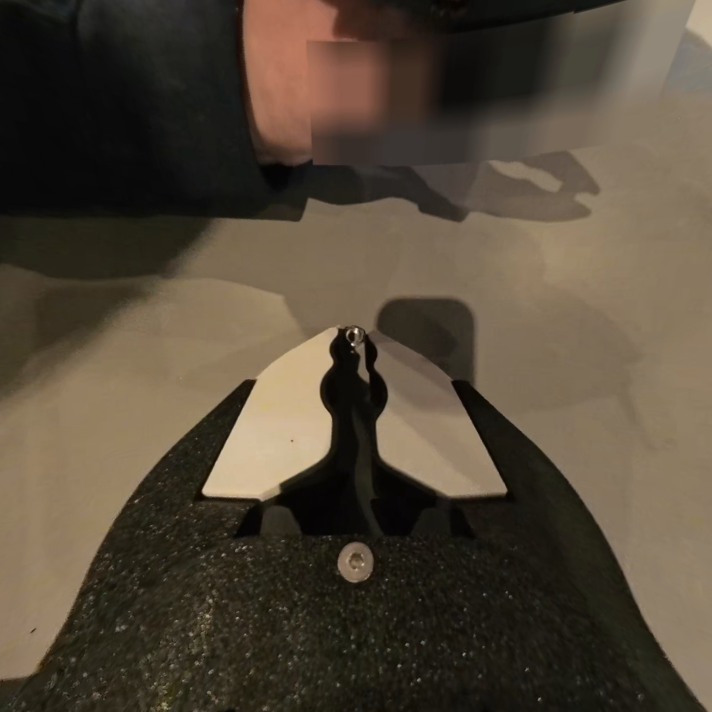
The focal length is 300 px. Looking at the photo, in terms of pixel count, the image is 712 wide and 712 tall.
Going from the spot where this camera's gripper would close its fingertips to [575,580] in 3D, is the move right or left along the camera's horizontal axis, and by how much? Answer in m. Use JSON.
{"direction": "right", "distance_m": 0.036}

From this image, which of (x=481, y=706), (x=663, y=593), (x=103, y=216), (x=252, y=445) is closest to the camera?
(x=481, y=706)

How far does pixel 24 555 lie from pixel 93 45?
0.192m

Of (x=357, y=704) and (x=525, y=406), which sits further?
(x=525, y=406)

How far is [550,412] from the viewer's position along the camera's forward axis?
14.0 centimetres

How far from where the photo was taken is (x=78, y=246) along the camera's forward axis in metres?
0.156

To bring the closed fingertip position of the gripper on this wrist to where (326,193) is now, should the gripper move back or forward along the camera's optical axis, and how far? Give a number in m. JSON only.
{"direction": "forward", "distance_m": 0.027}

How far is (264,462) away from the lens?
6.9 cm

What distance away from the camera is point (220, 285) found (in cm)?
15.3

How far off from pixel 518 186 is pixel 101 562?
231mm

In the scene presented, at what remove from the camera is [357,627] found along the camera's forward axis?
42 mm

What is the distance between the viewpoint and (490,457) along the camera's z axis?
0.070m

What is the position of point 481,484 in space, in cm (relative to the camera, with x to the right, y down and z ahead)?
(2.7, 2.8, 6.4)

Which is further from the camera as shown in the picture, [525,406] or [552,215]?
[552,215]

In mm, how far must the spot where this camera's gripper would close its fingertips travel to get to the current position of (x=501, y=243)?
98

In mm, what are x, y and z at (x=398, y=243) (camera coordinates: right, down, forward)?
(23, -62, 163)

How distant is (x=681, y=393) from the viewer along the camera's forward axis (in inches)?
5.69

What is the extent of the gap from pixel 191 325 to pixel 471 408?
0.436ft

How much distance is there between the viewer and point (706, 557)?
0.411 feet

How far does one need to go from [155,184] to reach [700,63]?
1.186 feet

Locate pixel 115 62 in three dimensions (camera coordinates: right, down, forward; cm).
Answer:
(-8.5, -10.4, 10.6)

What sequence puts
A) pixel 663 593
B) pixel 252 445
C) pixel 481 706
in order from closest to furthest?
pixel 481 706 < pixel 252 445 < pixel 663 593

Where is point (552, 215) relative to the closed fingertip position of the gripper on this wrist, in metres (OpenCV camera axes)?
(0.112, -0.070, 0.028)

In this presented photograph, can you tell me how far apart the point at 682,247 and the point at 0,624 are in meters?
0.359

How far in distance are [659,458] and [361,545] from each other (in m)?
0.162

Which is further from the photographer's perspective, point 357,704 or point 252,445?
point 252,445

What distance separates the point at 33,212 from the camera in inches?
6.02
